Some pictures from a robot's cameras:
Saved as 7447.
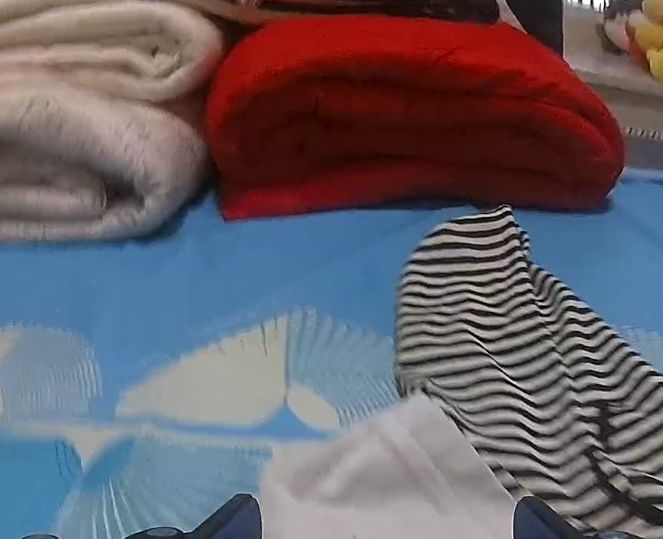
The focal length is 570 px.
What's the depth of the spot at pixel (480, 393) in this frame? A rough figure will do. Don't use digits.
forty centimetres
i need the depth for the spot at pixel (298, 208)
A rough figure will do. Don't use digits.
seventy-four centimetres
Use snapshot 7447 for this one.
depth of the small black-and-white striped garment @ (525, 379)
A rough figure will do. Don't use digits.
forty-one centimetres
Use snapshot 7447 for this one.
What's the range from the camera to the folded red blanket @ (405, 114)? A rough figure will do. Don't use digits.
sixty-seven centimetres
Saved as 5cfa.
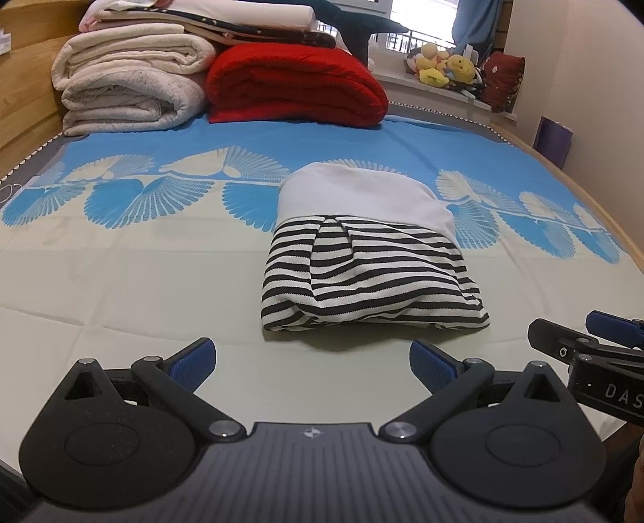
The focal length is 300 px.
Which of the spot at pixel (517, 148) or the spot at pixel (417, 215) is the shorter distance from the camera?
the spot at pixel (417, 215)
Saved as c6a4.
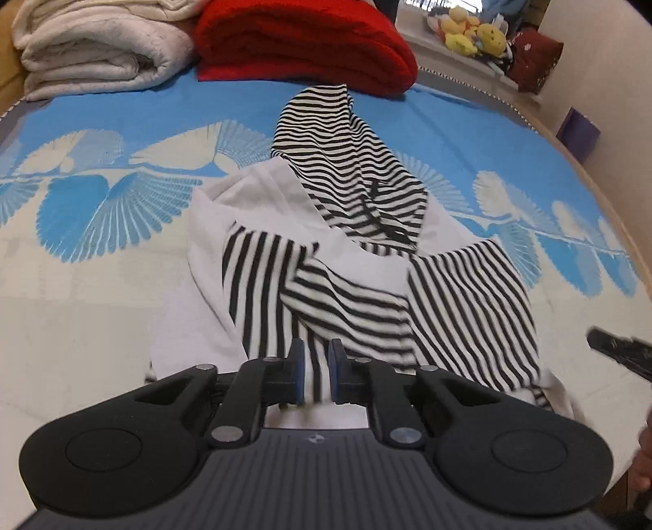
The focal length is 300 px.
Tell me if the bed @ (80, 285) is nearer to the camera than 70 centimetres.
yes
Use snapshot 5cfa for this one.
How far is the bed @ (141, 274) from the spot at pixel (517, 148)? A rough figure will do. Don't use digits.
one hundred fifty-four centimetres
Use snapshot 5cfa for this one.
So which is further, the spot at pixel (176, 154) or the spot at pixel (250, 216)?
the spot at pixel (176, 154)
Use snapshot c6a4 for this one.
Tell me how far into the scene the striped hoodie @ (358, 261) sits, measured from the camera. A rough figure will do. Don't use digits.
thirty-four centimetres
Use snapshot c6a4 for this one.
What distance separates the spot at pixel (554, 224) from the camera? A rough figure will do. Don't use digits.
fifty-six centimetres
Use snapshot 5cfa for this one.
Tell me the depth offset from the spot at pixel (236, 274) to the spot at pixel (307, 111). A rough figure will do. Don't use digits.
forty-eight centimetres
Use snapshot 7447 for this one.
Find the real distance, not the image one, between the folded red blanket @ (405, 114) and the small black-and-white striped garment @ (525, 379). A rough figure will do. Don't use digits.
thirty-eight centimetres
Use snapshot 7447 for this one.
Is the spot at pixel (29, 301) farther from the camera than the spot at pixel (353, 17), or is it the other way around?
the spot at pixel (353, 17)
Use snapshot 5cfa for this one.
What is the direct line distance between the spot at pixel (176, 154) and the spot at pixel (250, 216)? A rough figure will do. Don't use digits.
thirty-three centimetres
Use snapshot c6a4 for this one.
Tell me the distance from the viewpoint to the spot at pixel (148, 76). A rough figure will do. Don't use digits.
fifty-two centimetres
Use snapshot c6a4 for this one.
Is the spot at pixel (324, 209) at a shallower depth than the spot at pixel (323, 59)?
yes
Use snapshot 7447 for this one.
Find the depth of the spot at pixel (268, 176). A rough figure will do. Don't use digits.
seventy-three centimetres
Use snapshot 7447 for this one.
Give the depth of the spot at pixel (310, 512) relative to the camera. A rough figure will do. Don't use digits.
thirty-two centimetres
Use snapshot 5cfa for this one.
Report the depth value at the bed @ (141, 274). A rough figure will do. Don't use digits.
thirty-four centimetres
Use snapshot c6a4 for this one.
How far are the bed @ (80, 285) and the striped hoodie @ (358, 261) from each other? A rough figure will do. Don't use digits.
thirty-two centimetres
